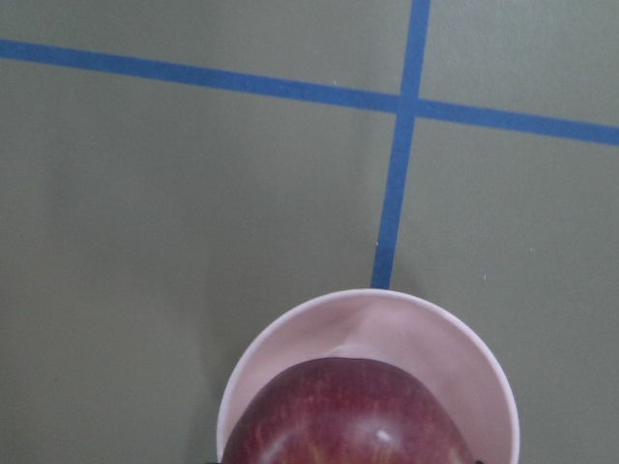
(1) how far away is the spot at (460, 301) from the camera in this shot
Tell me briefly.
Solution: Roughly 235 mm.
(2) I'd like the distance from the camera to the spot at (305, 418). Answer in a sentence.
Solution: It's about 144 mm away.
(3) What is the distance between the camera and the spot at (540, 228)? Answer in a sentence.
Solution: I'd say 235 mm.
